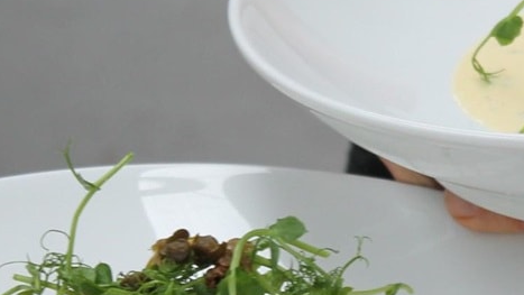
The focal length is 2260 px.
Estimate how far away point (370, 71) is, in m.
0.693
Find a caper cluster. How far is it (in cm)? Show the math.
Location: (190, 256)
Edge pixels: (122, 275), (248, 250)
Apparent span = sqrt((248 - 122)**2 + (275 - 250)**2) = 128 px
True span ~ 3.5 cm
Depth = focal length * true span / apparent span = 2260 * 3.5 / 128 = 61.8 cm
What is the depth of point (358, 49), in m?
0.699
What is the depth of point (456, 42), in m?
0.712
